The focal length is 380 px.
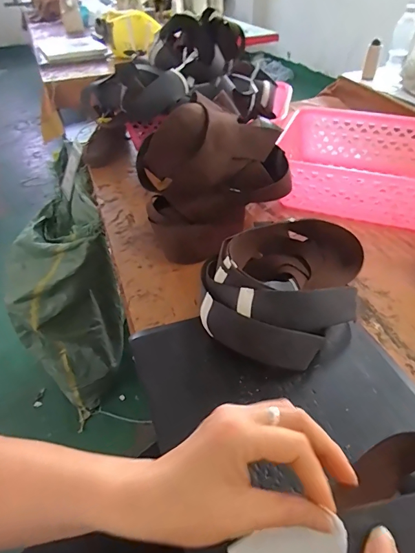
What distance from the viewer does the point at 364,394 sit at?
0.458 metres

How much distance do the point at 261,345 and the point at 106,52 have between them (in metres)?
1.788

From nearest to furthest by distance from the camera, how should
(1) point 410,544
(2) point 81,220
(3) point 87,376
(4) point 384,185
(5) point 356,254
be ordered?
(1) point 410,544 < (5) point 356,254 < (4) point 384,185 < (2) point 81,220 < (3) point 87,376

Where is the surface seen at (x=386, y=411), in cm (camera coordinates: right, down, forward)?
(20.8, 15.6, 44.2)

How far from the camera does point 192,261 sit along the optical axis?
0.682 meters

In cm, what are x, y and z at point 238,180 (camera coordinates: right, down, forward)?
(5.1, -15.6, 61.8)

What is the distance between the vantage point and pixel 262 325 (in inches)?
18.06

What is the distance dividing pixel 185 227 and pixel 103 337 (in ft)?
2.019

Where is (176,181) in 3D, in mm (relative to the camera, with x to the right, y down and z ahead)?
(-50, -156, 623)

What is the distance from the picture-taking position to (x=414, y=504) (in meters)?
0.237

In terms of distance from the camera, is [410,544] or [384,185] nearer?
[410,544]

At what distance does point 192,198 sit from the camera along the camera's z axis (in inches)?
24.62

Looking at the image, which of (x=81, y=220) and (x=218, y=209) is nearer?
(x=218, y=209)

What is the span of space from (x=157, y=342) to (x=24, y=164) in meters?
2.516

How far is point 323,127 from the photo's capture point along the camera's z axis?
918 mm

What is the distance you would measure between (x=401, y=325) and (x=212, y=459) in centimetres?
42.7

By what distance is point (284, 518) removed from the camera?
236 mm

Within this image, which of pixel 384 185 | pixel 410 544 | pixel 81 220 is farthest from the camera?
pixel 81 220

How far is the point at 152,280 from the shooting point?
2.107 feet

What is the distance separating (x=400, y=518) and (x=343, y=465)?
0.042m

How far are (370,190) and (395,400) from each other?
405 mm

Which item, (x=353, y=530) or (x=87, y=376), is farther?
(x=87, y=376)

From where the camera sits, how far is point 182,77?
897 millimetres
